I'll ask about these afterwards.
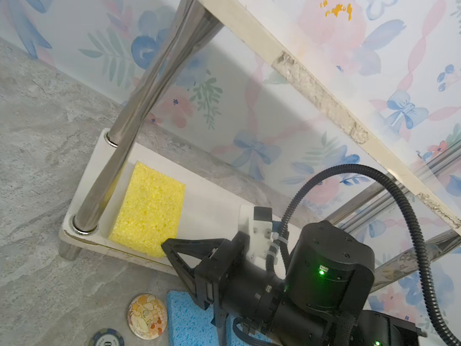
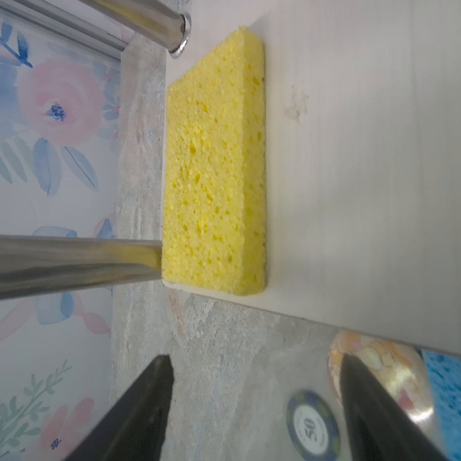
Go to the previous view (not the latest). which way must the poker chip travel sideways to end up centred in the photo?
Right
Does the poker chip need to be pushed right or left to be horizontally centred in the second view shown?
Left
